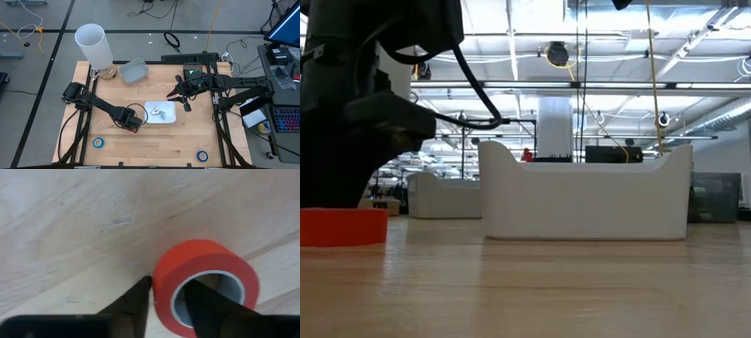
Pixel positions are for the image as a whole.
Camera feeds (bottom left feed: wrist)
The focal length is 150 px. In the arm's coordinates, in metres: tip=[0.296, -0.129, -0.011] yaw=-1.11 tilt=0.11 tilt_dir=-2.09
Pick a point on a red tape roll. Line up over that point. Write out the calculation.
Red tape roll: at (205, 258)
Spot straight below the gripper: (165, 281)
Gap right in the picture ≈ 0.013 m
Gap up in the picture ≈ 0.033 m
Picture right, in the arm's axes = (cos(yaw), sin(yaw)) = (cos(-1.11), sin(-1.11)) = (0.445, -0.896)
Picture up, in the arm's axes = (-sin(yaw), cos(yaw)) = (0.896, 0.445)
Move = gap right × picture right + gap up × picture up = 0.013 × (0.445, -0.896) + 0.033 × (0.896, 0.445) = (0.035, 0.003) m
New position = tip + move = (0.296, -0.129) + (0.035, 0.003) = (0.331, -0.126) m
Distance to move = √(0.035² + 0.003²) = 0.035 m
Lined up before the move (within 0.02 m)? 0.035 ≥ 0.02, so no
